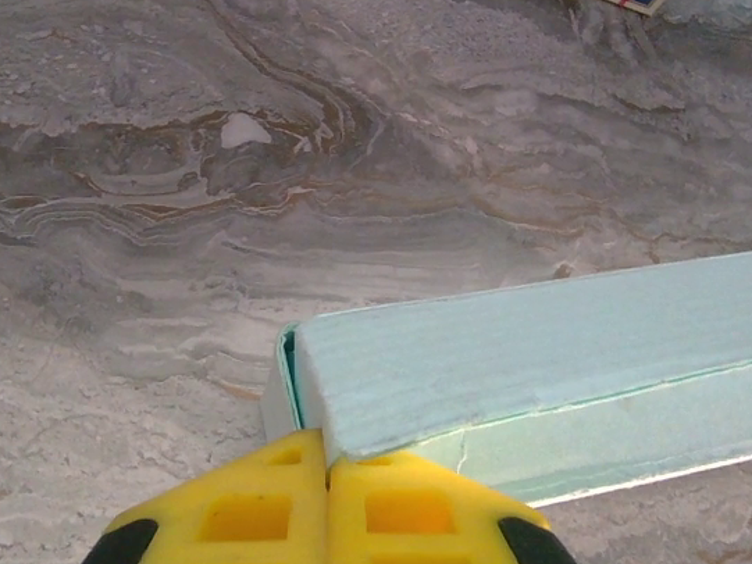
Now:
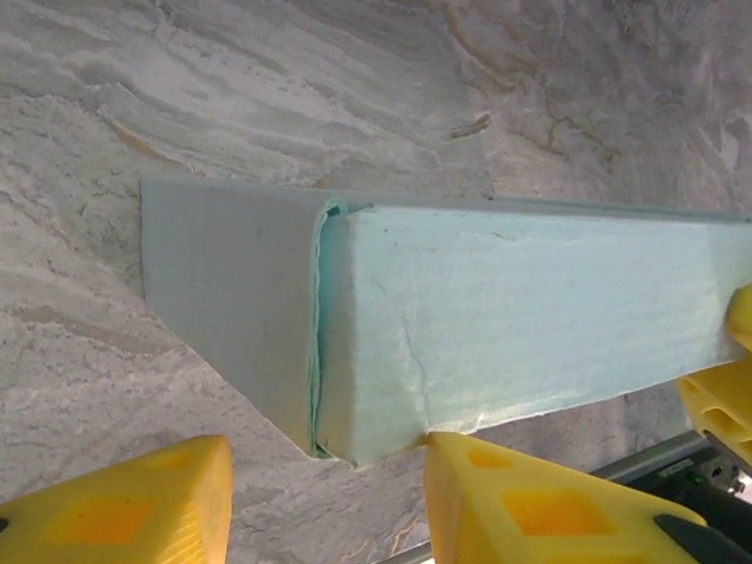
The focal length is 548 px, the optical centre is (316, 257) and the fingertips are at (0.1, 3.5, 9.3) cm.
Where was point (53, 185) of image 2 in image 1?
[184, 443]
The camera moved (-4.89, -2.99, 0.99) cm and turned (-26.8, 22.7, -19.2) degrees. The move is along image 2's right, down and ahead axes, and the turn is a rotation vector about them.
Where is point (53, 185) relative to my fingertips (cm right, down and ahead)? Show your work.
Match in image 1: (184, 443)
Lens distortion: small
With the camera's turn undone = (184, 443) rotated by (26.8, -22.7, 19.2) degrees = (-99, 86)
Parallax in x = -99 − 53 = -152 px
Pixels from centre = -99 − 316 = -415 px
Depth = (focal length × move right − pixels from centre × move ahead) ÷ parallax = (548 × (-4.89) − (-415) × 0.99) ÷ (-152) = (-2679.72 − (-410.85)) ÷ (-152) = -2268.87 ÷ (-152) = 14.9 cm
Right of the camera = (x − centre x) × depth ÷ focal length = (53 − 316) × 14.9 ÷ 548 = -7.2 cm
Down from the camera = (y − centre y) × depth ÷ focal length = (185 − 257) × 14.9 ÷ 548 = -2.0 cm
From the fingertips = (right, down, depth) − fingertips = (-7.2, -2.0, 14.9) − (0.1, 3.5, 9.3) = (-7.3, -5.5, 5.6) cm
Between the fingers? no
